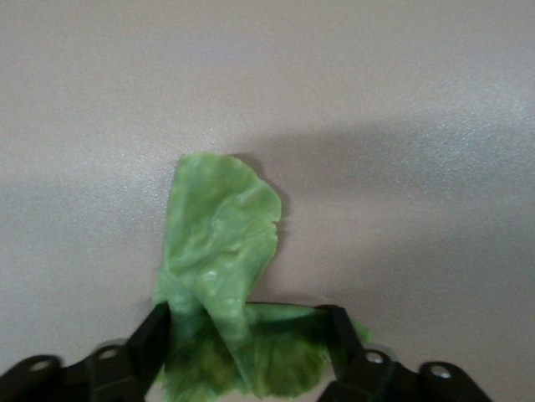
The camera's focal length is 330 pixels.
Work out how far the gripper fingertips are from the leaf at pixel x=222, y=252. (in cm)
5.5

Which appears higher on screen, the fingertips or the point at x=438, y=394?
the fingertips

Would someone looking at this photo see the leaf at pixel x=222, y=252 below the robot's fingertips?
no

